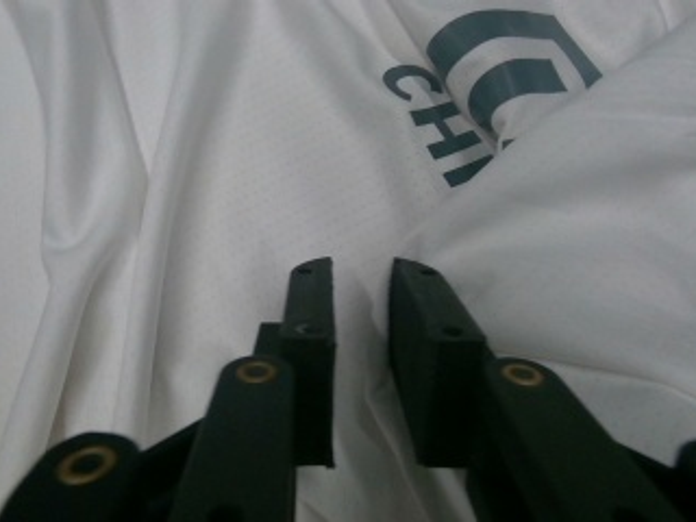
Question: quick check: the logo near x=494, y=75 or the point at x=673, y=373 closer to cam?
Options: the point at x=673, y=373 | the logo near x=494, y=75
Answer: the point at x=673, y=373

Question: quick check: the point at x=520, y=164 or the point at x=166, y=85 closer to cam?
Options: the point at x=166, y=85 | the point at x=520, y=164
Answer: the point at x=520, y=164

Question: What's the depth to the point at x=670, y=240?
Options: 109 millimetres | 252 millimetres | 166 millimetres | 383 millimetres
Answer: 109 millimetres

